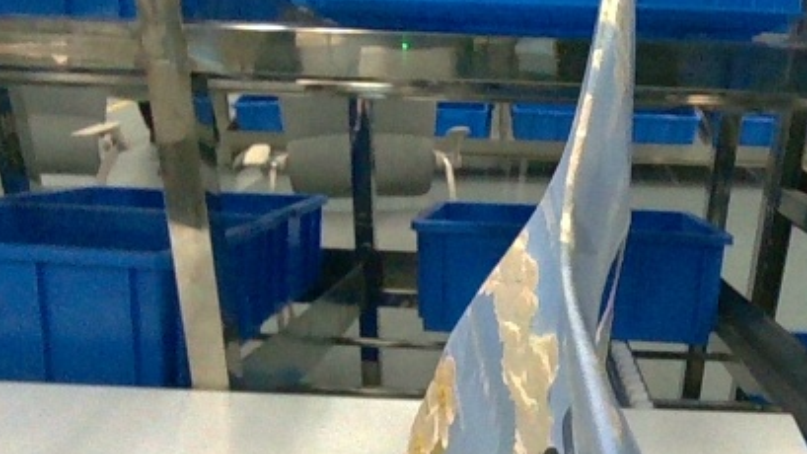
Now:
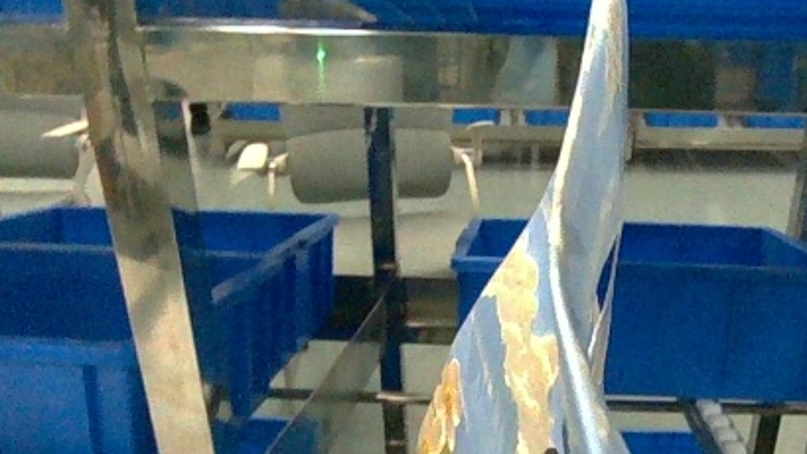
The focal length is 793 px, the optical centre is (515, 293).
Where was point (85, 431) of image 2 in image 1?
[128, 317]
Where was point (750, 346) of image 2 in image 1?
[650, 295]
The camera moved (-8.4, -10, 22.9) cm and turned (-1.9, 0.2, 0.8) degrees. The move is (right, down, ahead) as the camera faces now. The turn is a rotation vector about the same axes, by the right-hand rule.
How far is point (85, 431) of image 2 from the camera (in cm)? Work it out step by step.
In image 1: (128, 317)
Lens distortion: small
Corrected for the turn = (128, 317) rotated by (1.9, -0.2, -0.8) degrees = (125, 296)
Disparity in y = 296 − 431 = -135 px
Pixels from centre = 296 − 293 = 3 px
Depth = (focal length × move down − pixels from centre × move ahead) / disparity = (793 × (-10) − 3 × 22.9) / (-135) = (-7930 − 68.7) / (-135) = -7998.7 / (-135) = 59.2 cm
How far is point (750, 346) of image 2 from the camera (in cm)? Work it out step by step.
In image 1: (650, 295)
Lens distortion: small
Corrected for the turn = (650, 295) rotated by (1.9, -0.2, -0.8) degrees = (647, 267)
Disparity in x = 647 − 750 = -103 px
Pixels from centre = 647 − 515 = 132 px
Depth = (focal length × move right − pixels from centre × move ahead) / disparity = (793 × (-8.4) − 132 × 22.9) / (-103) = (-6661.2 − 3022.8) / (-103) = -9684 / (-103) = 94.0 cm
